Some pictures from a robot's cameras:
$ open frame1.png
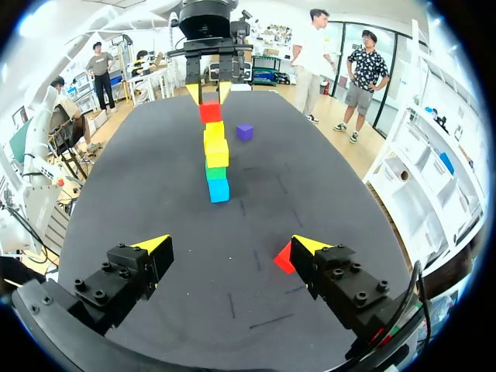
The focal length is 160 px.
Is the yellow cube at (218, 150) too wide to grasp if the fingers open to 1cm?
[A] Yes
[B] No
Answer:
A
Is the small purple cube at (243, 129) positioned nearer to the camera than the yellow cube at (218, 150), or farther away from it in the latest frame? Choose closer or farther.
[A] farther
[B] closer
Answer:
A
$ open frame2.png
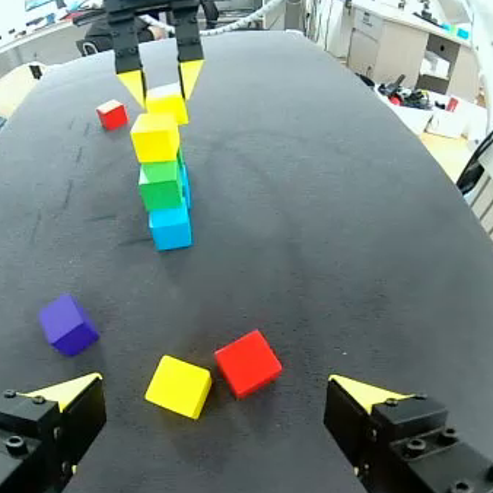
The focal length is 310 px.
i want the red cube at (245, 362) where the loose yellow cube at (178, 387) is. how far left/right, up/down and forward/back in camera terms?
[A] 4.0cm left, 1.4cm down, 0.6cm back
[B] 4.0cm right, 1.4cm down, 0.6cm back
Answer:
A
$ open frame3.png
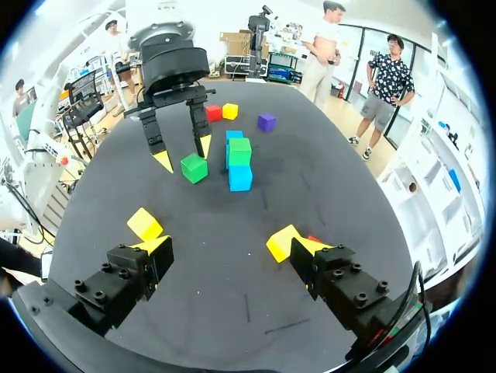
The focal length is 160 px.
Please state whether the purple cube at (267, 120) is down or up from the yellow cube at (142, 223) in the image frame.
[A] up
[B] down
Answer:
A
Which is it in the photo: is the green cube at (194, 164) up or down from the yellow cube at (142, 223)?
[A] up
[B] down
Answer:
A
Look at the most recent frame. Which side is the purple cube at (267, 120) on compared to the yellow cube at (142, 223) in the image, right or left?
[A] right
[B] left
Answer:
A
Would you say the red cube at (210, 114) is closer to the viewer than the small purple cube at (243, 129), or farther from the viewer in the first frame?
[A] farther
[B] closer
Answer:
B
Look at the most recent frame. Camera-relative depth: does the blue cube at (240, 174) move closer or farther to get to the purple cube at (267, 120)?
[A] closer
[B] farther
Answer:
B
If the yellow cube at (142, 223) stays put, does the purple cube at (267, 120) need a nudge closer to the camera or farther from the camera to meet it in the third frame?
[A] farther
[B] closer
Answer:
B
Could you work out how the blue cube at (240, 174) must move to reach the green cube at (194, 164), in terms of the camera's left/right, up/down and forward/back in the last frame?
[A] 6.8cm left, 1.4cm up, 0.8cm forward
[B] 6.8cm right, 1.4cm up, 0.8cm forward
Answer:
A
